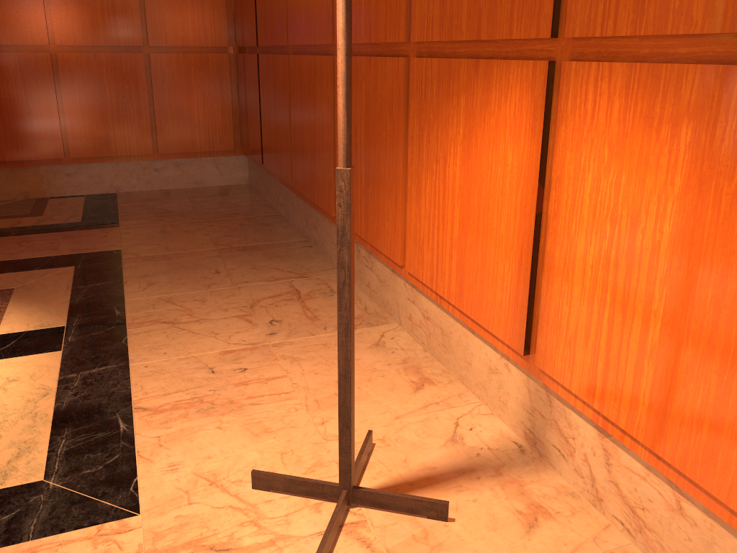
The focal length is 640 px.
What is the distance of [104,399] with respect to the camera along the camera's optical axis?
2032mm

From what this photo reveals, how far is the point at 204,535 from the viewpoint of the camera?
146cm

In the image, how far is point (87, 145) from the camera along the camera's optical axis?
4.77 metres

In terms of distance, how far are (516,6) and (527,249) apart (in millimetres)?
598

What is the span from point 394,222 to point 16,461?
1.42 metres

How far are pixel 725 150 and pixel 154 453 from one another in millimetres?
1555

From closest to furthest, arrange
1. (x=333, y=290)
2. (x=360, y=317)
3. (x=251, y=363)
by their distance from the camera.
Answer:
(x=251, y=363), (x=360, y=317), (x=333, y=290)

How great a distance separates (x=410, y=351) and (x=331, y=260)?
44.4 inches

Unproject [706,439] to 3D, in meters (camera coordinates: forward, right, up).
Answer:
(1.16, 0.62, -0.34)

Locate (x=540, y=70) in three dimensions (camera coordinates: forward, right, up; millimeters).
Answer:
(1497, 405, 424)

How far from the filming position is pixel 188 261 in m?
3.36

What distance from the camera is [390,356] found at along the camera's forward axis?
233 centimetres

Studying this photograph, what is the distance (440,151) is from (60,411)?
1.43 m

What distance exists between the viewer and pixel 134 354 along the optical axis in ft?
7.65

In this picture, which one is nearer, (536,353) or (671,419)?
(671,419)

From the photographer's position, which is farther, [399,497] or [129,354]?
[129,354]

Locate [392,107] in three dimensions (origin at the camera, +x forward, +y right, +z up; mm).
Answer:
(2314, 87, 520)

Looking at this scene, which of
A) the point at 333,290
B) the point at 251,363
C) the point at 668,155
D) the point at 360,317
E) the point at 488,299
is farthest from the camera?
the point at 333,290

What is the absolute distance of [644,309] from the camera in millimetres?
1271

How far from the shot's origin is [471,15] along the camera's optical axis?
1.75 metres

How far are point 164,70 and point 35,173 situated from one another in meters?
1.22

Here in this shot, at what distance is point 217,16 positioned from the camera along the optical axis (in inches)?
191

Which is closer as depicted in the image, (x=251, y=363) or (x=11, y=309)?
(x=251, y=363)
